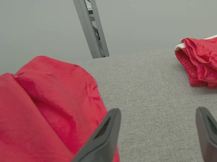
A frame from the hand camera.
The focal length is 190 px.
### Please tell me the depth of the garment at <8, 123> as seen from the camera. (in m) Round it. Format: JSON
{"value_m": 0.23}

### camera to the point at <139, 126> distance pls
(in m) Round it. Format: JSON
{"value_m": 0.22}

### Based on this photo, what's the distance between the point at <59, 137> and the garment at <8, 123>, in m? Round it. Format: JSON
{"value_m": 0.06}

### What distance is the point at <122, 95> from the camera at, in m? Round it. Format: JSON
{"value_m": 0.28}

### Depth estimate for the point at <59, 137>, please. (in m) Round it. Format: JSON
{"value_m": 0.22}

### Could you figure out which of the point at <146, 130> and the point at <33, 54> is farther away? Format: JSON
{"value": "point at <33, 54>"}

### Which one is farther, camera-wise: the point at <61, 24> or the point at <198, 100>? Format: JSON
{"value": "point at <61, 24>"}

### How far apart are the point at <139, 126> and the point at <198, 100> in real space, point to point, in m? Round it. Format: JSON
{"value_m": 0.09}

